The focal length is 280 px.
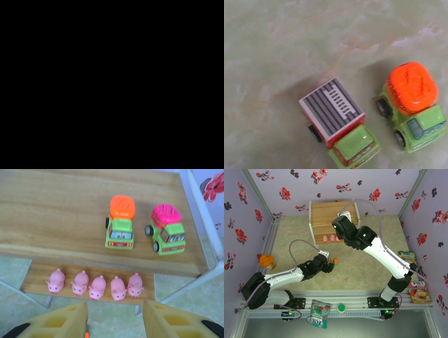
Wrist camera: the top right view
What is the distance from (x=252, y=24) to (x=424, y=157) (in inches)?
6.29

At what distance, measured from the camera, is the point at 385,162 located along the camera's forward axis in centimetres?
18.1

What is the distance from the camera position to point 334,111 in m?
0.16

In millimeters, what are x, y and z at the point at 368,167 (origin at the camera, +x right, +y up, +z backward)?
(21, -54, -180)

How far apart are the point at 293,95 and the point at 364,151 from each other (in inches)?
2.62

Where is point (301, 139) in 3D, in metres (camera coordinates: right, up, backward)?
(-0.022, -0.036, -0.188)

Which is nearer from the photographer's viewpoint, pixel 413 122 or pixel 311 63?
pixel 413 122

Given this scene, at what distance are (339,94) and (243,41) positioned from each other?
0.323 ft

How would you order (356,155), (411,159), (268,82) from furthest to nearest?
(268,82) > (411,159) > (356,155)

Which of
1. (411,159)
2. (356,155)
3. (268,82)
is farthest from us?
(268,82)

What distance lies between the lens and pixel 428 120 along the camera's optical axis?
162 millimetres

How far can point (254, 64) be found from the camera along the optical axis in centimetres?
20.9

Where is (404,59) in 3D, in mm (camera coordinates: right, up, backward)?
(51, 19, -209)

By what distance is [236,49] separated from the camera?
21.4 cm

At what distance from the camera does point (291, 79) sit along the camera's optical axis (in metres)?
0.20

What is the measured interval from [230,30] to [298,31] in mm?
51

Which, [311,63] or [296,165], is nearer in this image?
[296,165]

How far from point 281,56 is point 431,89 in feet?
0.36

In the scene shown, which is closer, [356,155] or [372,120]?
[356,155]

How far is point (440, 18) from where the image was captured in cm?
22.2

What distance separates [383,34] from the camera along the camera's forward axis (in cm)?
21.7

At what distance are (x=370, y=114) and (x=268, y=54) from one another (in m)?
0.09

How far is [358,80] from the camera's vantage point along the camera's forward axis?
8.00 inches
